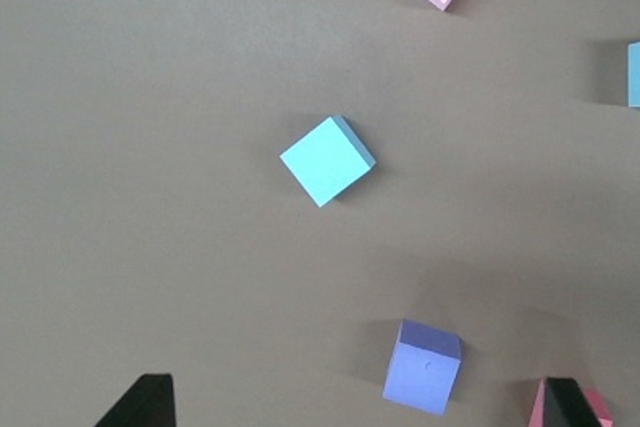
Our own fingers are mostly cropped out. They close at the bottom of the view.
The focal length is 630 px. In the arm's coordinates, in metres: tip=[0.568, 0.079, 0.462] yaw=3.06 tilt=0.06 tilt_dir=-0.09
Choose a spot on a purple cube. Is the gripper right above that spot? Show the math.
Purple cube: at (427, 355)
Spot straight below the gripper: (416, 197)
Gap right in the picture ≈ 0.010 m
Gap up in the picture ≈ -0.143 m
Picture right, in the arm's axes = (cos(yaw), sin(yaw)) = (cos(3.06), sin(3.06)) = (-0.997, 0.082)
Picture up, in the arm's axes = (-sin(yaw), cos(yaw)) = (-0.082, -0.997)
Move = gap right * picture right + gap up * picture up = 0.010 * (-0.997, 0.082) + (-0.143) * (-0.082, -0.997) = (0.002, 0.143) m
Target = tip + move = (0.568, 0.079) + (0.002, 0.143) = (0.570, 0.222) m
Distance to move = sqrt(0.002^2 + 0.143^2) = 0.143 m
Lined up (within 0.02 m)? 0.143 >= 0.02, so no
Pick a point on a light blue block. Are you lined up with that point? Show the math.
Light blue block: at (330, 157)
Spot straight below the gripper: (416, 197)
Gap right in the picture ≈ -0.076 m
Gap up in the picture ≈ 0.045 m
Picture right, in the arm's axes = (cos(yaw), sin(yaw)) = (cos(3.06), sin(3.06)) = (-0.997, 0.082)
Picture up, in the arm's axes = (-sin(yaw), cos(yaw)) = (-0.082, -0.997)
Move = gap right * picture right + gap up * picture up = -0.076 * (-0.997, 0.082) + 0.045 * (-0.082, -0.997) = (0.072, -0.051) m
Target = tip + move = (0.568, 0.079) + (0.072, -0.051) = (0.640, 0.028) m
Distance to move = sqrt(0.072^2 + (-0.051)^2) = 0.088 m
Lined up (within 0.02 m)? 0.088 >= 0.02, so no
